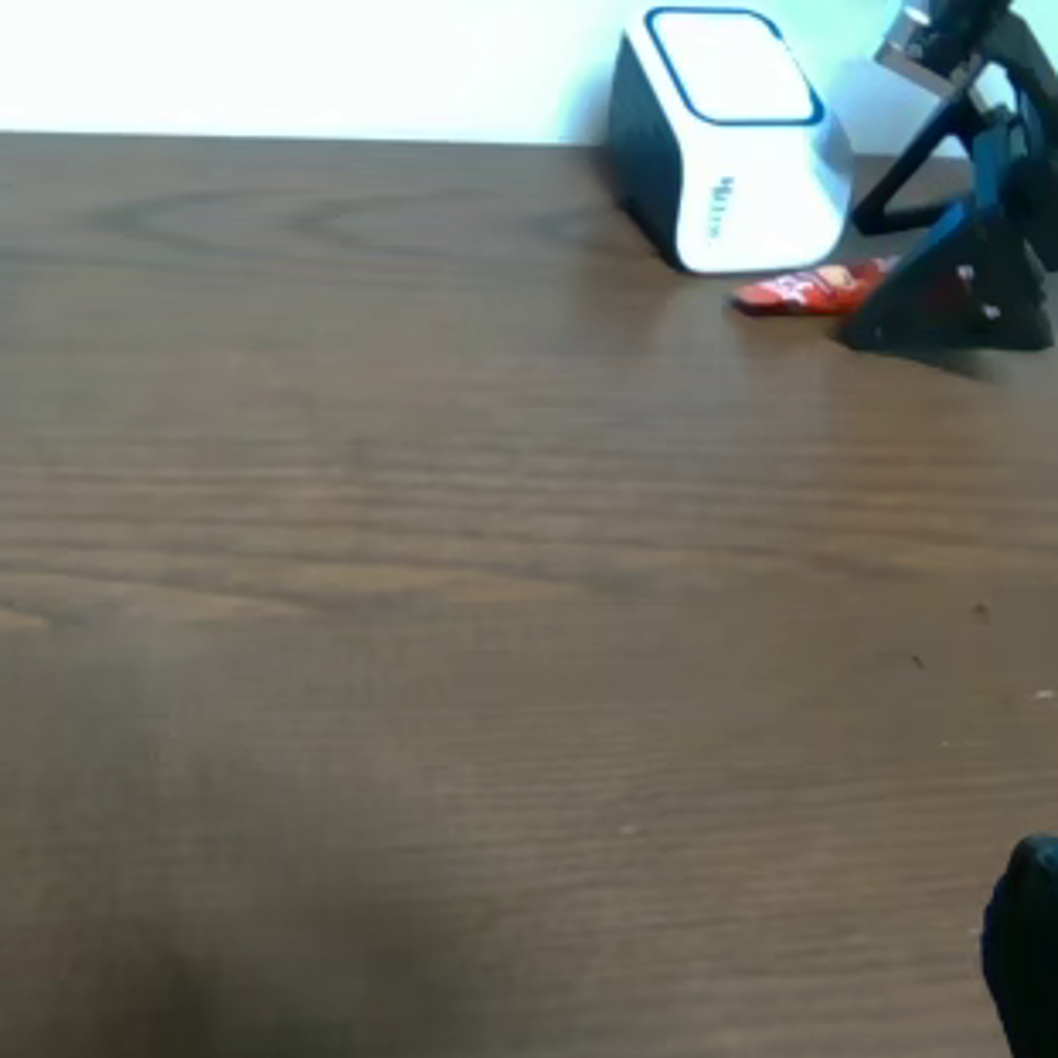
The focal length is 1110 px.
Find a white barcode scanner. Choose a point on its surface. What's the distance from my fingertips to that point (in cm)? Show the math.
Where the fingertips would meet: at (446, 897), depth: about 9.5 cm
White barcode scanner: at (726, 130), depth: about 48.4 cm
Forward = object depth - fingertip depth = 48.4 - 9.5 = 38.9 cm
Right of the fingertips: about 11.9 cm
Down from the fingertips: about -19.9 cm
Total distance = sqrt(forward^2 + right^2 + down^2) = sqrt(38.9^2 + 11.9^2 + (-19.9)^2) = 45.3 cm
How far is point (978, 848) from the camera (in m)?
0.286
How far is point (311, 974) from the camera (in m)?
0.243
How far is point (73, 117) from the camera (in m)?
0.569
